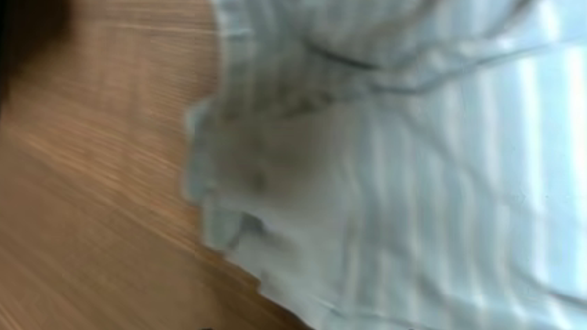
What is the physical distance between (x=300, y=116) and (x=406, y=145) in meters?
0.045

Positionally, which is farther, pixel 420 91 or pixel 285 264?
pixel 285 264

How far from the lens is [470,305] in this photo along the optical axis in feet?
0.370

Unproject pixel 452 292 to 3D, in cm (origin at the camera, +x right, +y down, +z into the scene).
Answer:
(4.3, 3.4, 11.6)

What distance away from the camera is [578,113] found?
0.098 metres

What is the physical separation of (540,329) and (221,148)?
0.421 feet

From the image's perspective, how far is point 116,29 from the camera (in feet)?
0.905

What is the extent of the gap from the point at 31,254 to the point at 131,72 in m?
0.175

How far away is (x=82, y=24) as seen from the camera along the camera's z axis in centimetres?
30.1

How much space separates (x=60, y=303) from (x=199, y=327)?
14.5cm

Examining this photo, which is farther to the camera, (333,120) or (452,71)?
(333,120)

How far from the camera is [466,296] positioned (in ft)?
0.373

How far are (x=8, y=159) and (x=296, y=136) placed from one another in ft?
1.010

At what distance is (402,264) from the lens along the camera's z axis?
12.6cm

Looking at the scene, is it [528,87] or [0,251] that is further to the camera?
[0,251]

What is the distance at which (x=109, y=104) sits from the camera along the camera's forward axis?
0.278 m

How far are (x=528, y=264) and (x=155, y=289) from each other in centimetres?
19.9

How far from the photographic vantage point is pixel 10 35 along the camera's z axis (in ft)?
1.216

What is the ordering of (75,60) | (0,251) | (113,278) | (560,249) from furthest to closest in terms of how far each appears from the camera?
(0,251)
(75,60)
(113,278)
(560,249)

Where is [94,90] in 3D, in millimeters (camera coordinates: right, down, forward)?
(-123, -46, 290)

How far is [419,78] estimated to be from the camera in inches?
4.99

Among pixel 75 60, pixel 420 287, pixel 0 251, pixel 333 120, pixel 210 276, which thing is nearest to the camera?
pixel 420 287

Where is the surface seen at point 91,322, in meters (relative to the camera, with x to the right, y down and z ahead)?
(-0.127, 0.100, 0.287)
